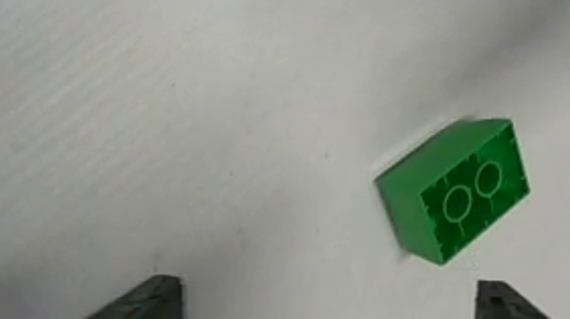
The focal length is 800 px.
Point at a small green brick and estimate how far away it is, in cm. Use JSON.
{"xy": [461, 180], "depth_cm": 26.9}
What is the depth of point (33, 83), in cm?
19.9
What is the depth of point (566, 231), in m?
0.346
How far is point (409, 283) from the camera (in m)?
0.295
